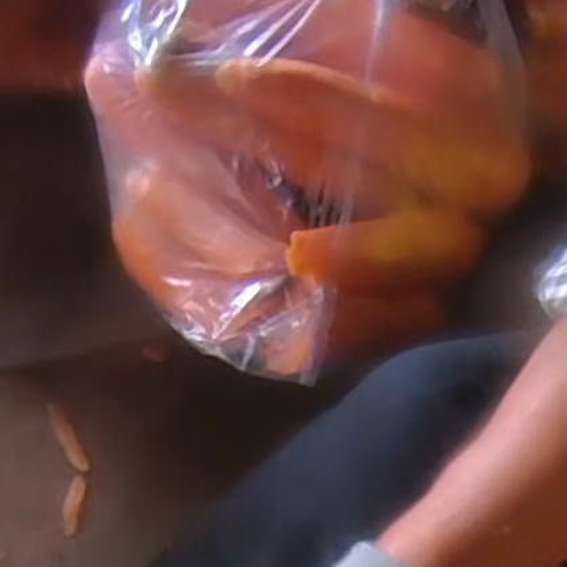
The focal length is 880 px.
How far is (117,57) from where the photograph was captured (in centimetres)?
54.1

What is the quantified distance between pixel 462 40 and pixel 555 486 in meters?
0.27

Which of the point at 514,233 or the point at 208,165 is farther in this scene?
the point at 514,233

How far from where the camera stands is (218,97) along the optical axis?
0.50 metres

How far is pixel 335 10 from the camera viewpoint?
0.50 meters

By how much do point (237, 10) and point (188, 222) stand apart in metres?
0.13

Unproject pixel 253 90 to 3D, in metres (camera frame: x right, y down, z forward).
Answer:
(-0.017, -0.109, 0.498)

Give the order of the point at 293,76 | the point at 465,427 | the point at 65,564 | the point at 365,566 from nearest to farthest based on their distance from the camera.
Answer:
the point at 365,566, the point at 465,427, the point at 293,76, the point at 65,564

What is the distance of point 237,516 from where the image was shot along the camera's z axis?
53.1 cm

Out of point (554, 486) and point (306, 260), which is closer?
point (554, 486)

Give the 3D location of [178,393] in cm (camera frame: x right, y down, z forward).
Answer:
(-9.8, 10.3, 84.3)

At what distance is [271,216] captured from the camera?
1.748ft

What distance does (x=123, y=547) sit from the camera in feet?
2.58

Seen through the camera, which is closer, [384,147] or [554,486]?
[554,486]

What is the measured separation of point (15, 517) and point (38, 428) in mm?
79

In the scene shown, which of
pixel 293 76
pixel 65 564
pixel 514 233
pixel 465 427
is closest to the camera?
pixel 465 427

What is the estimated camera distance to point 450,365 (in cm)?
42.3

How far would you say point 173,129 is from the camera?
517mm

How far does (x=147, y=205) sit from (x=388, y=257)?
6.03 inches

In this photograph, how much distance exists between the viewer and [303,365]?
20.81 inches

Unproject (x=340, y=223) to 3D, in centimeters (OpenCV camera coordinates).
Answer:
(3.5, -3.7, 53.6)

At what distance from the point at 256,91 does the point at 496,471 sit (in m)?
0.26

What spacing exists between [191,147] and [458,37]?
167mm
